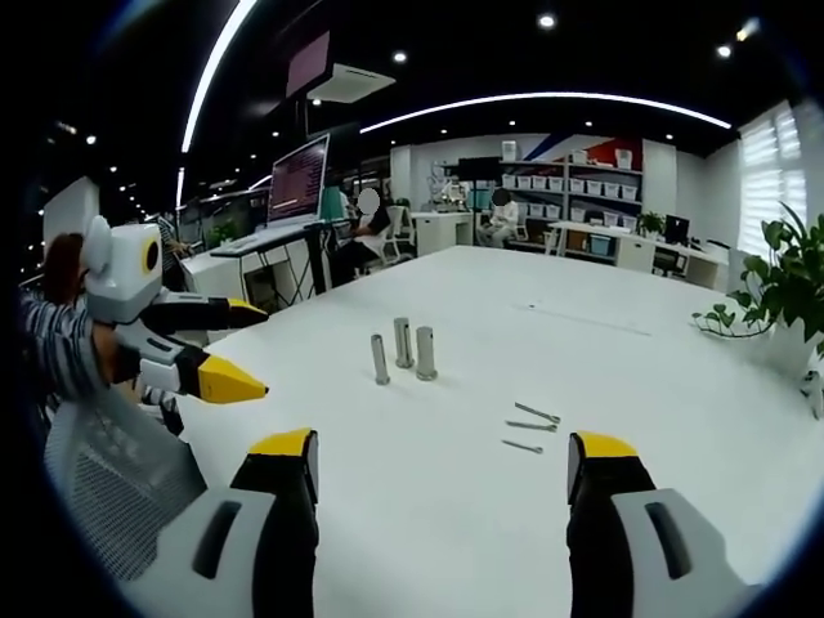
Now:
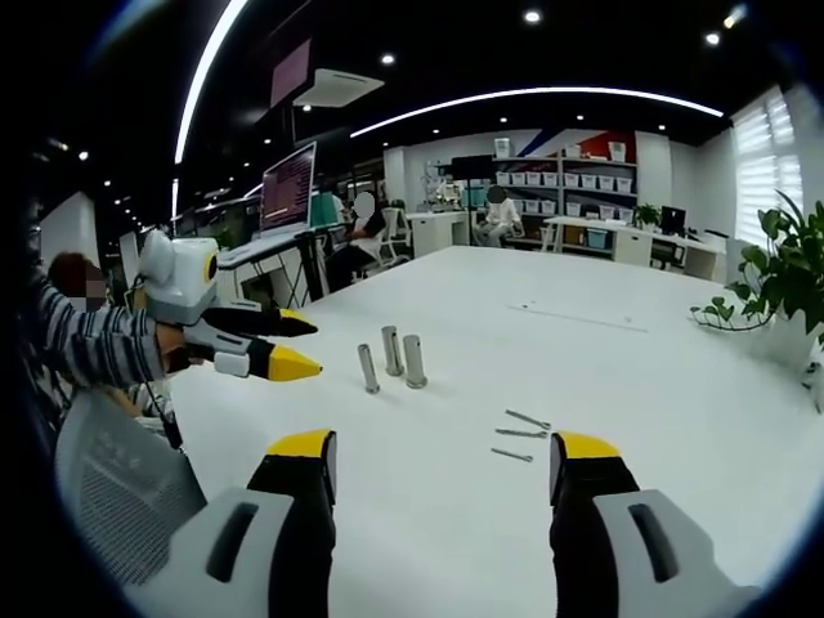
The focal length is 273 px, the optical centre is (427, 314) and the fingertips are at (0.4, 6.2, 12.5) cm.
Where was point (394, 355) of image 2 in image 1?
[405, 348]
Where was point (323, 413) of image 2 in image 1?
[331, 404]
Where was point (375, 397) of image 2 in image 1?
[385, 388]
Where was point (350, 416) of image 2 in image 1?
[359, 407]
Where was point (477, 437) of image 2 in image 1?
[486, 429]
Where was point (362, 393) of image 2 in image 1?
[372, 384]
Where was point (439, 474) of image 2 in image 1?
[450, 465]
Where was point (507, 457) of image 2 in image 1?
[516, 449]
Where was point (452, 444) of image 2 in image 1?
[463, 436]
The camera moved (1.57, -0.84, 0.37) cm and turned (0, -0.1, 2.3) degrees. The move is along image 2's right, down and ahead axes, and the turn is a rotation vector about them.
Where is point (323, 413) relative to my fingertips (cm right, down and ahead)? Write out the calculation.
Match in image 1: (331, 404)
Lens distortion: too large to triangulate
Depth by eye ≈ 29.0 cm
Right of the camera ≈ -12.3 cm
Down from the camera ≈ 11.8 cm
Offset = (right, down, depth) − fingertips = (-12.3, 11.8, 29.0) − (0.4, 6.2, 12.5) = (-12.7, 5.6, 16.5) cm
Between the fingers? no
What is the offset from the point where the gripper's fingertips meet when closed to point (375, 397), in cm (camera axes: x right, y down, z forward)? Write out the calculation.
Match in image 1: (385, 388)
Lens distortion: too large to triangulate
Depth by eye ≈ 31.8 cm
Right of the camera ≈ -6.4 cm
Down from the camera ≈ 10.1 cm
Offset = (right, down, depth) − fingertips = (-6.4, 10.1, 31.8) − (0.4, 6.2, 12.5) = (-6.8, 3.9, 19.3) cm
Between the fingers? no
